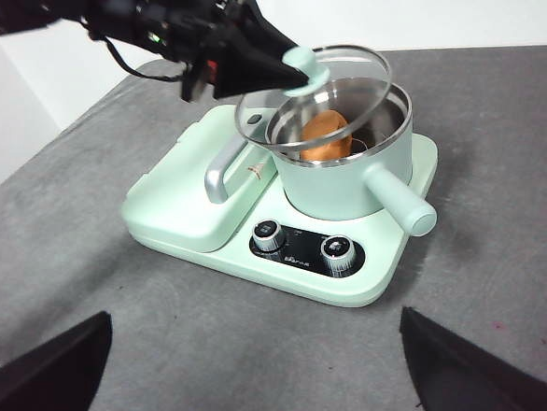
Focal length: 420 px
Query: Check the distance from my fingertips to the potato at pixel 325,137. I need it in mm. Digits only.
Result: 332
